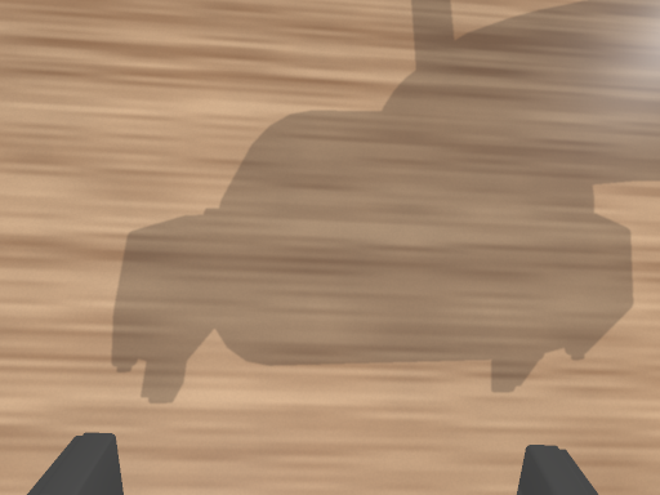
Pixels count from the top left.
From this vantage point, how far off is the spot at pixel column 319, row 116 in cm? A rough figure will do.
The spot at pixel column 319, row 116 sits about 17 centimetres away.

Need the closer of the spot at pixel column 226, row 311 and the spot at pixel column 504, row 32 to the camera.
The spot at pixel column 226, row 311 is in front.

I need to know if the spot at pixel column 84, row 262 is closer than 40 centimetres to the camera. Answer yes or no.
Yes

